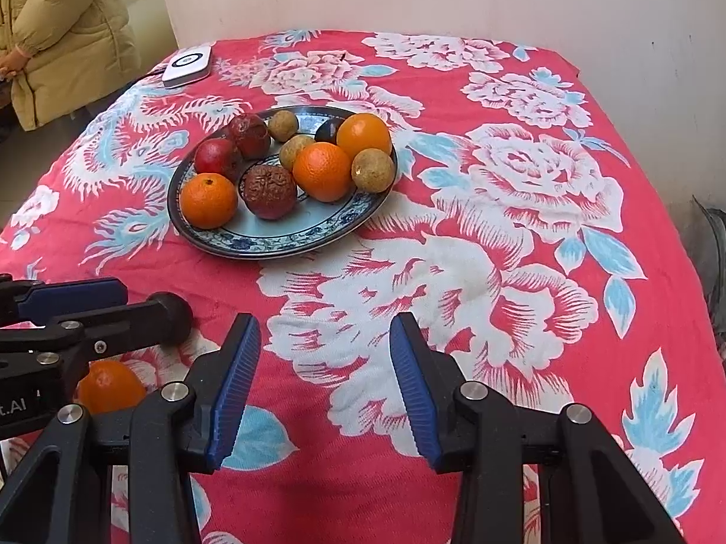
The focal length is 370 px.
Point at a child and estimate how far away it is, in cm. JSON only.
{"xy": [57, 31], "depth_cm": 53.1}
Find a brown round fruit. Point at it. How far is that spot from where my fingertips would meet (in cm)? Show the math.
Where the fingertips would meet: pixel (330, 329), depth: about 12.9 cm
Brown round fruit: pixel (268, 189), depth: about 19.3 cm
Forward = object depth - fingertip depth = 19.3 - 12.9 = 6.4 cm
Right of the fingertips: about -3.3 cm
Down from the fingertips: about -5.7 cm
Total distance = sqrt(forward^2 + right^2 + down^2) = sqrt(6.4^2 + (-3.3)^2 + (-5.7)^2) = 9.2 cm
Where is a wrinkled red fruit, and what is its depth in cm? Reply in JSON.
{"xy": [248, 130], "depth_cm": 23.5}
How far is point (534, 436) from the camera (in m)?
0.065
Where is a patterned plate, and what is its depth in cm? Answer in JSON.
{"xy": [314, 224], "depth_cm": 20.4}
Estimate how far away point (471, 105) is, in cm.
28.9
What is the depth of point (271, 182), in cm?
19.3
